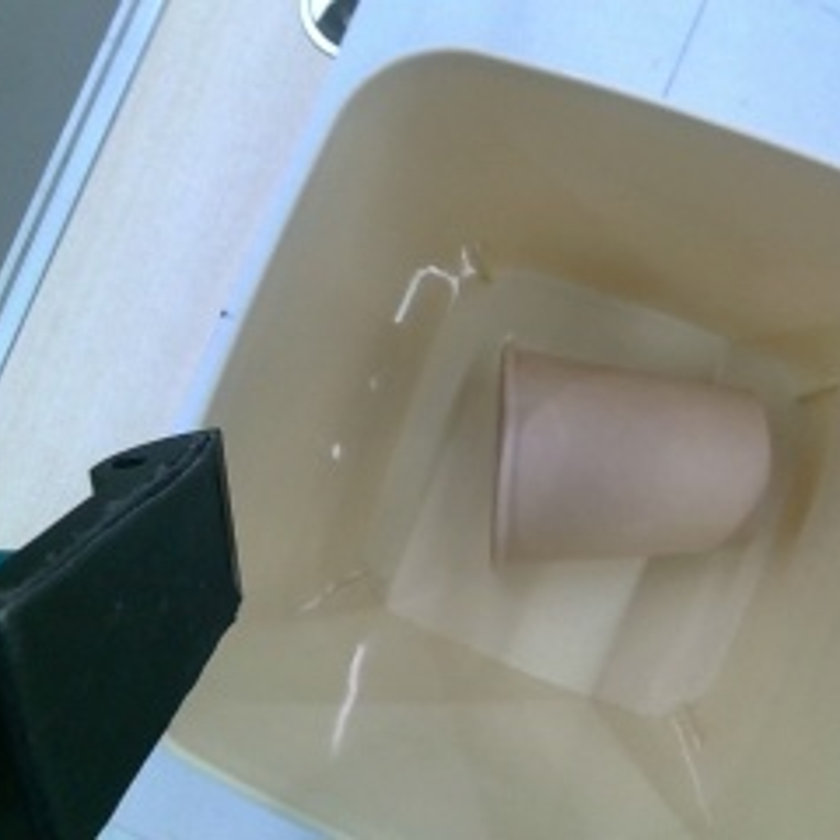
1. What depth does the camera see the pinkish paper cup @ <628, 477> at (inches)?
The depth is 9 inches.
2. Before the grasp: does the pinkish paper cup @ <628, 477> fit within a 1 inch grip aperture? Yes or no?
no
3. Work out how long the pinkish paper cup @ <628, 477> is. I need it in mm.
I make the pinkish paper cup @ <628, 477> about 85 millimeters.
